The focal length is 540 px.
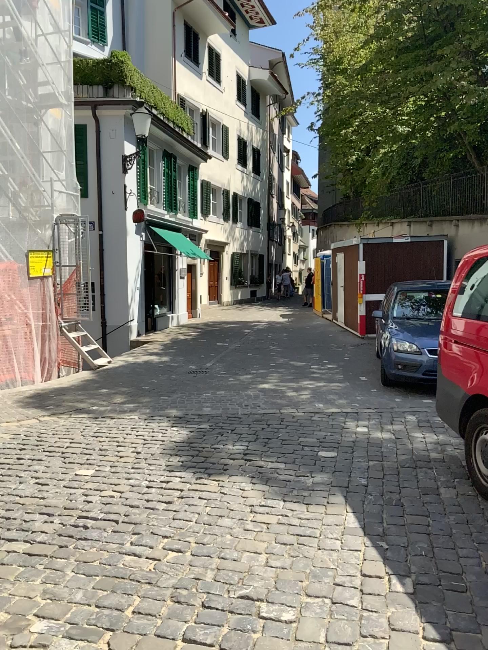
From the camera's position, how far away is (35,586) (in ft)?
8.76

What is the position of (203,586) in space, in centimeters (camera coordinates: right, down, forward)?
(-21, 132, 272)

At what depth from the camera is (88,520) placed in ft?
11.3

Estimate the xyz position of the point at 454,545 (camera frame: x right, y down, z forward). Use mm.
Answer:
(1219, 1295, 3154)

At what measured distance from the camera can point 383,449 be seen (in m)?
4.85

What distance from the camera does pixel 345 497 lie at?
12.7 ft

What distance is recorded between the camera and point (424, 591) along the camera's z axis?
2.68m

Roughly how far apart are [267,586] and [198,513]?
0.96 m

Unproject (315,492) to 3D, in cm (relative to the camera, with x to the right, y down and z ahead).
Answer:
(51, 124, 399)

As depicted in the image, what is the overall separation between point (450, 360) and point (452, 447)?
0.96 metres

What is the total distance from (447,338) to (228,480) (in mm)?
2147

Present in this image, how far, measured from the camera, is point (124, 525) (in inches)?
133

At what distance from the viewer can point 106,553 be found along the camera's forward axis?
3.01 meters

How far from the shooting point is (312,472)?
438cm

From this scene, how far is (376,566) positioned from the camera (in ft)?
9.56
